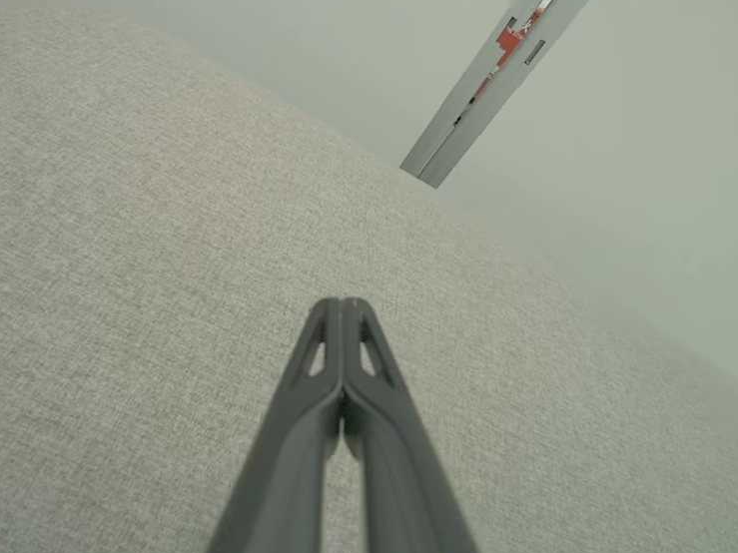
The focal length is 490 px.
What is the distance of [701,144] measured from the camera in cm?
75.0

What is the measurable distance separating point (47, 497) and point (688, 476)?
357mm

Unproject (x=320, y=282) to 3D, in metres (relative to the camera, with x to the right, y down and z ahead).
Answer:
(-0.025, 0.003, 0.252)

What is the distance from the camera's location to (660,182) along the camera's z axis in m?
0.786

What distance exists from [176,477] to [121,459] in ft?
0.061

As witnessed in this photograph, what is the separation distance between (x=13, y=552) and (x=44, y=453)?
28 mm

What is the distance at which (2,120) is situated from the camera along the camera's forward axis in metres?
0.216

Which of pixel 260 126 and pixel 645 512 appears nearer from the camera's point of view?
pixel 645 512

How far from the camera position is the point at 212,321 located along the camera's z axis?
0.200 meters

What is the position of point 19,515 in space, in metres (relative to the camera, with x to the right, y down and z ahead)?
(-0.098, 0.067, 0.125)

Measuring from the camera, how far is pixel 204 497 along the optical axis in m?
0.154

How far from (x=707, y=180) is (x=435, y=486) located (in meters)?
0.895

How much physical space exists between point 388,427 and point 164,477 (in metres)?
0.115

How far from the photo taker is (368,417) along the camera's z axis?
0.073 m

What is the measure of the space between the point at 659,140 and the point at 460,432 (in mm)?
695

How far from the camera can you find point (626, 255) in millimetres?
864

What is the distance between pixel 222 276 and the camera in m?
0.219

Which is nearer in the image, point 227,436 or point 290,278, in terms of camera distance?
point 227,436

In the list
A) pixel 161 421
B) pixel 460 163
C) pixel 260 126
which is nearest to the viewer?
pixel 161 421

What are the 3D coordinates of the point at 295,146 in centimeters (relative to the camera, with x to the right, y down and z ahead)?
(-5.3, -9.4, 35.1)

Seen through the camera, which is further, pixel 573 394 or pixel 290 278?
pixel 573 394

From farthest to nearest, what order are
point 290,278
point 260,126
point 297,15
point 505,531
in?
point 297,15 → point 260,126 → point 290,278 → point 505,531

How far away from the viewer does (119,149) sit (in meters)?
0.244
